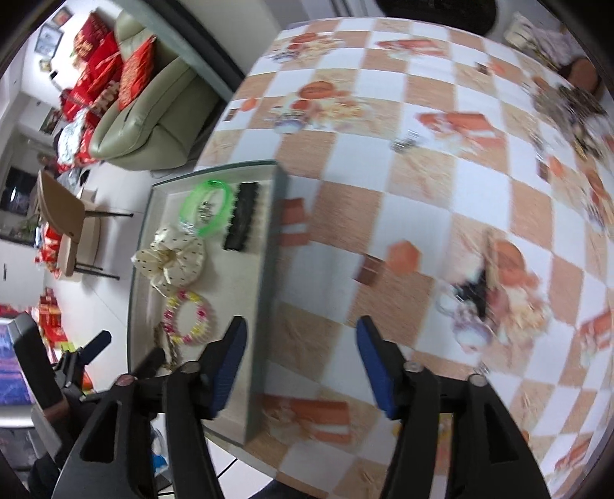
Query: Please tell me whether the point at column 456, row 254 or the point at column 139, row 181 is farther from the camera.
Result: The point at column 139, row 181.
Query: Range to the tray at column 269, row 269? No need to be exact.
Result: 22 cm.
Query: How far back from the lens is the checkered orange-and-white tablecloth at column 422, row 184? No need to be exact.
Result: 20 cm.
Query: what is distance of the point at column 325, row 235 to the camera
No need to be exact.
Result: 22 cm.
Query: Tell me how far into the scene the point at column 402, row 440 sits, measured from the camera. No need to be exact.
Result: 5 cm.
